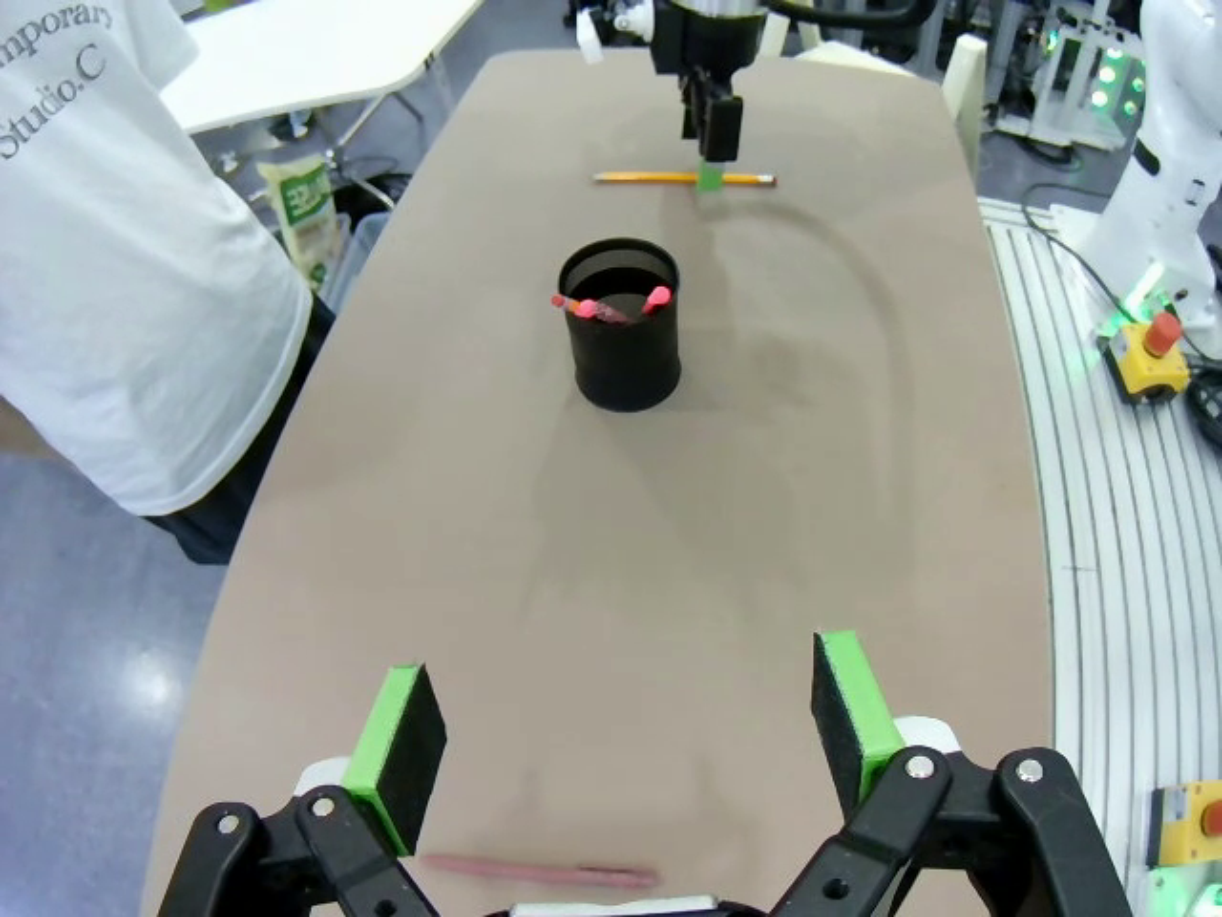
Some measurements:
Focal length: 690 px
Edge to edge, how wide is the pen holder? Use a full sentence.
Edge to edge, the pen holder spans 7.3 cm.
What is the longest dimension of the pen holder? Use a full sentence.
The longest measurement of the pen holder is around 12.7 cm.
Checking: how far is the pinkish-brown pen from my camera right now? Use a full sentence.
The pinkish-brown pen has a depth from the camera of 36.3 cm.
